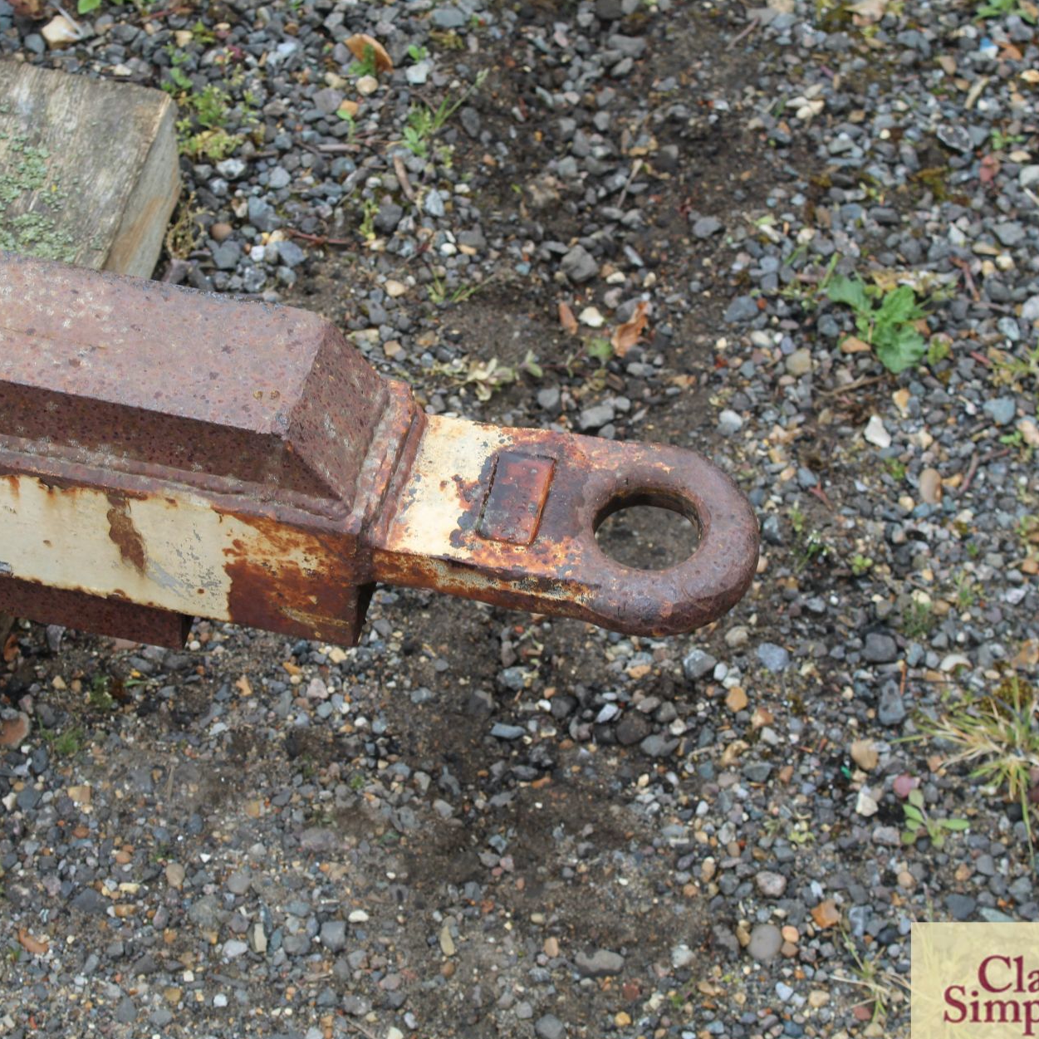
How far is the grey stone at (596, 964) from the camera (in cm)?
260.0
